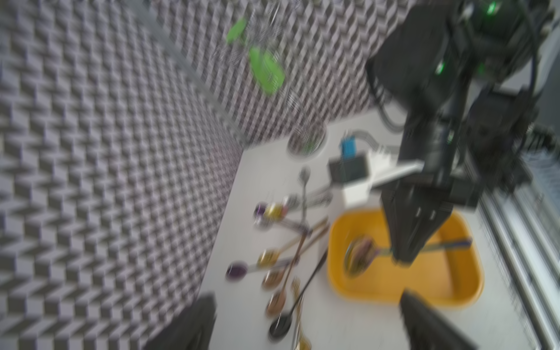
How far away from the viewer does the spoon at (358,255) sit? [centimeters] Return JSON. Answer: {"value_cm": 23.0}
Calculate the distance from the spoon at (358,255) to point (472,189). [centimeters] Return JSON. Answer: {"value_cm": 13.2}
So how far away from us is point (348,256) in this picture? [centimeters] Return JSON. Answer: {"value_cm": 23.3}
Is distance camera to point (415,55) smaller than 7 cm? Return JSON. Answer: {"value": false}
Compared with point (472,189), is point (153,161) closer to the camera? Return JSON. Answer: {"value": false}
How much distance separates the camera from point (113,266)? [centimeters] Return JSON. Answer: {"value_cm": 42.0}
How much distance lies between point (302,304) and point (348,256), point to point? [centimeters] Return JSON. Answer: {"value_cm": 26.9}
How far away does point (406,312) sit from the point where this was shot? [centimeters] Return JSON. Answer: {"value_cm": 8.4}
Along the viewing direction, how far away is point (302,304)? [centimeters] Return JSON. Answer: {"value_cm": 43.6}
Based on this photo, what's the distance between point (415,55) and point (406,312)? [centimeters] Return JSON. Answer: {"value_cm": 18.0}
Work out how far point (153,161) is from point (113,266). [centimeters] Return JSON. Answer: {"value_cm": 25.0}
